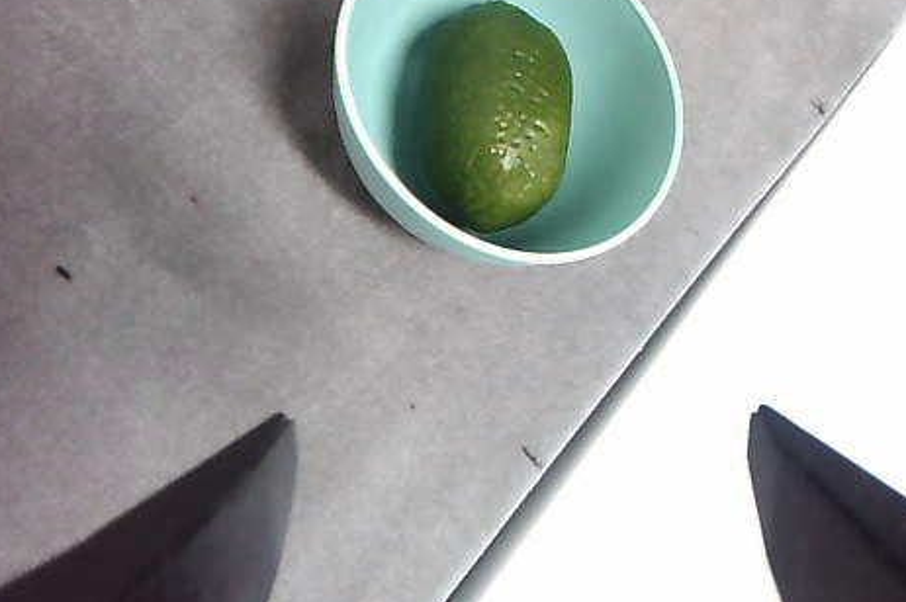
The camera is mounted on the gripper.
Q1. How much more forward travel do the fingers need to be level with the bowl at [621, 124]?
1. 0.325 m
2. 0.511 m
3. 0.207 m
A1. 3

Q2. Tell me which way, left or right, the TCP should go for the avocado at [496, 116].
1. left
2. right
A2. 1

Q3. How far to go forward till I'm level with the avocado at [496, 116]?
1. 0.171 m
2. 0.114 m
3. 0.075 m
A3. 1

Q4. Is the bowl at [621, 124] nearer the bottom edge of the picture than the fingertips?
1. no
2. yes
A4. 1

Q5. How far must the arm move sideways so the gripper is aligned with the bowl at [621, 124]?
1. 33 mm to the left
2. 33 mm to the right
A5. 2

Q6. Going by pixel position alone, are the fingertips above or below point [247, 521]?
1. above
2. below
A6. 1

